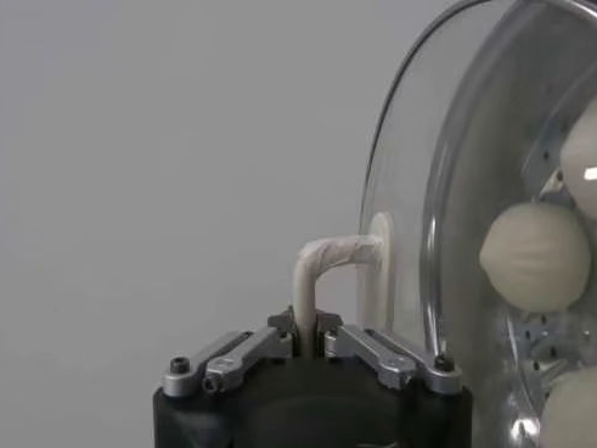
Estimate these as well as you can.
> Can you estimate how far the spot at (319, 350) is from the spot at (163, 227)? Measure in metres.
0.35 metres
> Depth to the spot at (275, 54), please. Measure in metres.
0.50 metres
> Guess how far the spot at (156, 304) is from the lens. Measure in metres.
0.50 metres
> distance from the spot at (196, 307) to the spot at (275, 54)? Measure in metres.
0.33 metres
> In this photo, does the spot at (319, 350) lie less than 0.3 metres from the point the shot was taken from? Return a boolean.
true
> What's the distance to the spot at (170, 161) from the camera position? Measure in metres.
0.50 metres
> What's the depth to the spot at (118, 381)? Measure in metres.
0.49 metres
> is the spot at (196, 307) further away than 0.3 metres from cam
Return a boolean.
true
